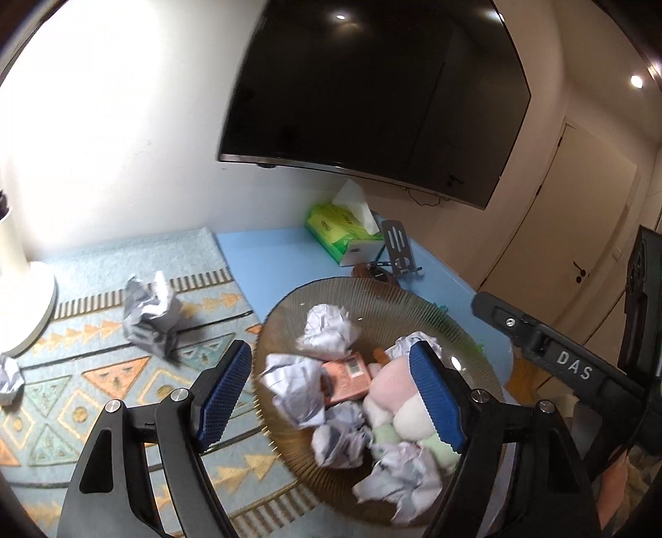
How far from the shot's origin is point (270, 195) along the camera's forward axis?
419mm

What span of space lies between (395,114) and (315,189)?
0.692ft

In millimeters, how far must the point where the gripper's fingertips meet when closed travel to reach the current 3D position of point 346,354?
111

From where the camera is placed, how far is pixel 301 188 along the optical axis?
0.450 m

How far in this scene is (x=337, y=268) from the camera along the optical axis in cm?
43.7

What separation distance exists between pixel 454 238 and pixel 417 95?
87.6 cm

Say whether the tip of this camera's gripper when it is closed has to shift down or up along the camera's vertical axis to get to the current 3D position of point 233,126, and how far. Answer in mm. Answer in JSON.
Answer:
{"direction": "up", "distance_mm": 186}

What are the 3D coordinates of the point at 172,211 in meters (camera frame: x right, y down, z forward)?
(-0.234, -0.097, 0.322)

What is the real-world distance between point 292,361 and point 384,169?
334 millimetres

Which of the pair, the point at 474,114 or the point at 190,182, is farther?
the point at 474,114

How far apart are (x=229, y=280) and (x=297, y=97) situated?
244 mm

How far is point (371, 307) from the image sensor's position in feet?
0.987

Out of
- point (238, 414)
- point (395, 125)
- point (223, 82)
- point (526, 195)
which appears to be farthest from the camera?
point (526, 195)

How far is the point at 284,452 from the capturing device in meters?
0.129

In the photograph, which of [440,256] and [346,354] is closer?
[346,354]

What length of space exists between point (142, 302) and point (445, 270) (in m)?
0.438

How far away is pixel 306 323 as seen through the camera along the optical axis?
0.818ft

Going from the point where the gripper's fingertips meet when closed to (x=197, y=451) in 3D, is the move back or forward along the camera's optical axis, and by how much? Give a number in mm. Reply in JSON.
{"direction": "back", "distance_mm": 77}

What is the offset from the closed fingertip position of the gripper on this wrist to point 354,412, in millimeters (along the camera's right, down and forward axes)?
(22, 78, 57)

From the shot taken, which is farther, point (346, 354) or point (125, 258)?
point (125, 258)

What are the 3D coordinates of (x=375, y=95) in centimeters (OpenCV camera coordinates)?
(6.4, -24.4, 27.6)

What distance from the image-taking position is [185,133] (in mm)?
264

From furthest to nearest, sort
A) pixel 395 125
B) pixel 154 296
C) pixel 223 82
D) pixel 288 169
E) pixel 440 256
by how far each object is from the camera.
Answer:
pixel 440 256, pixel 288 169, pixel 395 125, pixel 223 82, pixel 154 296

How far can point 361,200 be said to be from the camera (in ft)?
1.457

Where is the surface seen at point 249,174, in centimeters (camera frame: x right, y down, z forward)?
(-12.5, -16.2, 37.0)

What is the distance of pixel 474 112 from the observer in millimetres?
417

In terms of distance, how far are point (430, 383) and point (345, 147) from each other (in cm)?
31.1
